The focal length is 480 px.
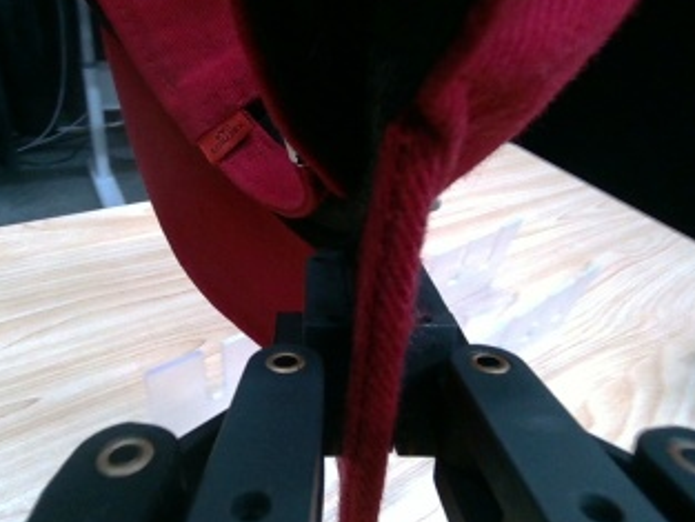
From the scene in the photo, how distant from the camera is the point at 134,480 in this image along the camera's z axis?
0.052 metres

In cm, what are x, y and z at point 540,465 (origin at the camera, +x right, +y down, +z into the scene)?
(2.2, 2.3, 5.7)

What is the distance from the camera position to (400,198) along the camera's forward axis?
2.55 inches

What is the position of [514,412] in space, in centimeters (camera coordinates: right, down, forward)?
(2.2, 2.0, 6.5)

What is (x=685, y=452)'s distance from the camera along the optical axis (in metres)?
0.061

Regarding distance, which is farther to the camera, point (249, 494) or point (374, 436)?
point (374, 436)

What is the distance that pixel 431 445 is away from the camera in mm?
86

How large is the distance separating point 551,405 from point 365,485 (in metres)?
0.034

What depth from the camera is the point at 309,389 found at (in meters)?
0.067

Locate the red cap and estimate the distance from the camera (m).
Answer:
(418, 161), 0.063 m

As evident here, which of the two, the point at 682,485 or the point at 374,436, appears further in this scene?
the point at 374,436

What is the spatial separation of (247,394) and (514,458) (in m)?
0.034

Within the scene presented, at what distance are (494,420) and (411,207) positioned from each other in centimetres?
3.0

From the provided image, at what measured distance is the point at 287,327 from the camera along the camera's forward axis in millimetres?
91

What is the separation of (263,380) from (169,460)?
1.7 cm

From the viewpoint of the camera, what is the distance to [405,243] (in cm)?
6.7

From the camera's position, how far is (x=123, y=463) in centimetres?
5.7
